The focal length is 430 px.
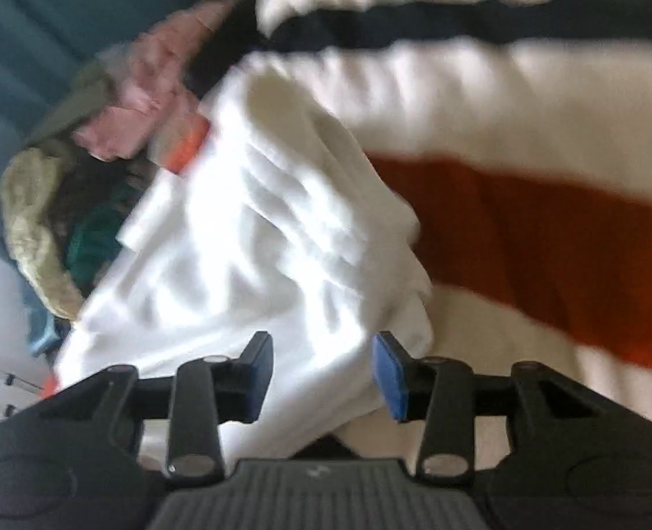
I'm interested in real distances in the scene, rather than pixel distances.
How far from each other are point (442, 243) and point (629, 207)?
4.28 inches

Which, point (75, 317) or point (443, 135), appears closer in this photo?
point (443, 135)

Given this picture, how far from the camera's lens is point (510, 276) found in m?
0.206

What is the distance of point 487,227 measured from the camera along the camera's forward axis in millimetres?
228

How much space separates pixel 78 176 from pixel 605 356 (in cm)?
128.6

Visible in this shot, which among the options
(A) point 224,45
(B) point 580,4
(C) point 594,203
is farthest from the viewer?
(A) point 224,45

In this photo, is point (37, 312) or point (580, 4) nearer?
point (580, 4)

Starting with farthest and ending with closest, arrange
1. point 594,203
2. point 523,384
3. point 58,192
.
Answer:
point 58,192
point 594,203
point 523,384

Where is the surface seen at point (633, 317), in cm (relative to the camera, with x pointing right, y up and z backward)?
(13.4, -2.5, -15.4)

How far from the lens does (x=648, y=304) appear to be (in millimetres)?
151

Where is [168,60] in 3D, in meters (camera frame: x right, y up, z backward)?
(-0.451, 0.579, -1.084)

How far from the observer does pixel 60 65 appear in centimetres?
125.7

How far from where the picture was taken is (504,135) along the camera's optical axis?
248 millimetres

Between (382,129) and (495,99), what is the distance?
96 millimetres

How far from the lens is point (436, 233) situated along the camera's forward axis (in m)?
0.250

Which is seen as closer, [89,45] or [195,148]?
[195,148]

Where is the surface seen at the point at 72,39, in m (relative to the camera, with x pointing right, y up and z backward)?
(-0.957, 0.835, -1.262)

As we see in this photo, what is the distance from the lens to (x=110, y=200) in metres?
1.074

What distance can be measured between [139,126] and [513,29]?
1023 millimetres

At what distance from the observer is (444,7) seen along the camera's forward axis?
0.350 m

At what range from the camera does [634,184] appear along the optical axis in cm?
17.9

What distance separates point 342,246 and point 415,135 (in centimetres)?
17.7

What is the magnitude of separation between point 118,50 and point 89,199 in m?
0.657
